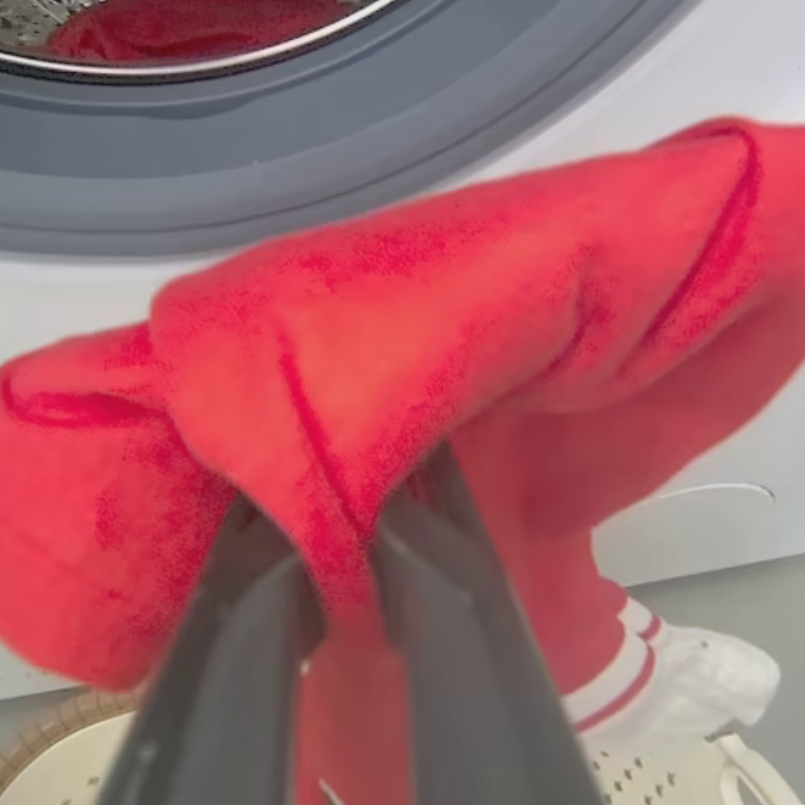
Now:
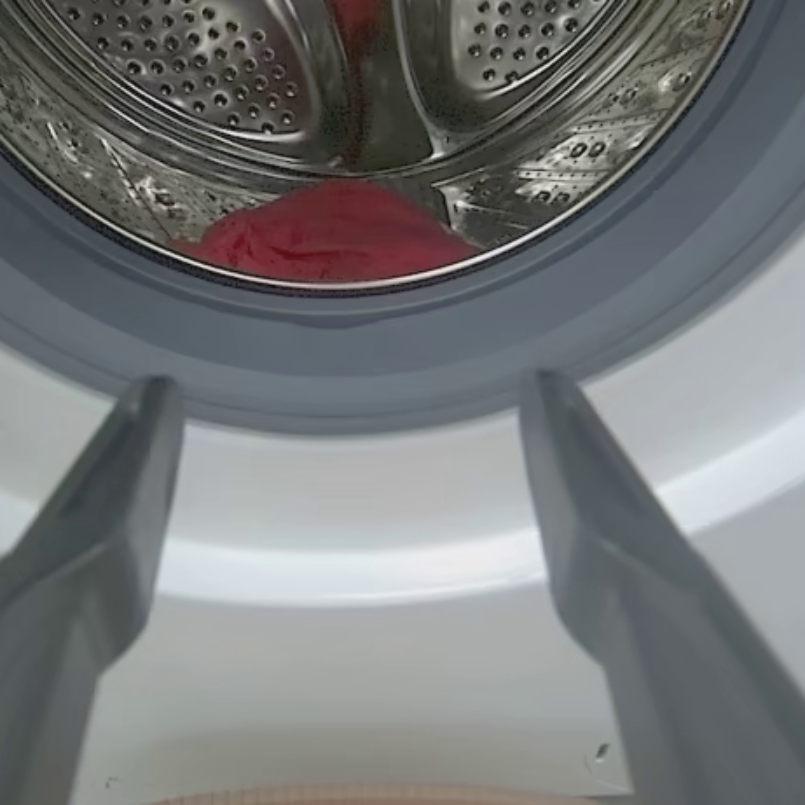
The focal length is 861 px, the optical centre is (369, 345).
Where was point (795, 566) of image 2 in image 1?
hidden
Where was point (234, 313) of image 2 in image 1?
[63, 114]
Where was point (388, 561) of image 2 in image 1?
hidden
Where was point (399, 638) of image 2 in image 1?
hidden
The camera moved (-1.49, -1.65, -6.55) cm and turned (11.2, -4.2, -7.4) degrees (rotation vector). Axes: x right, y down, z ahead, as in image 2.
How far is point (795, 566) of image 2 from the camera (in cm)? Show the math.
Match in image 1: hidden, so can't triangulate
Depth ≈ 35.7 cm
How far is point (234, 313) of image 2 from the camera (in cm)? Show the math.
Match in image 1: (63, 114)
Lens distortion: small
Corrected for the turn = (63, 114) rotated by (-11.2, 4.2, 7.4) degrees = (161, 259)
Disparity in x = 161 - 234 = -73 px
Pixels from centre = 161 - 369 = -208 px
Depth = (focal length × move right - pixels from centre × move ahead) / disparity = (861 × (-1.49) - (-208) × (-6.55)) / (-73) = (-1282.89 - 1362.4) / (-73) = -2645.29 / (-73) = 36.2 cm
